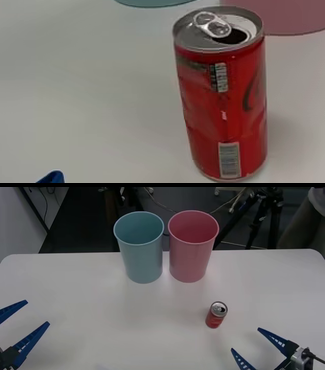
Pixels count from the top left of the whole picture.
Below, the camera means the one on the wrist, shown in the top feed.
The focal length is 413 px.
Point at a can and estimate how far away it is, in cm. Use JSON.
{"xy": [220, 93], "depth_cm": 22.7}
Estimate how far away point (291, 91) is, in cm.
34.7
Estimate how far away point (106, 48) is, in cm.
43.5
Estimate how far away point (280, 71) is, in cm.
37.2
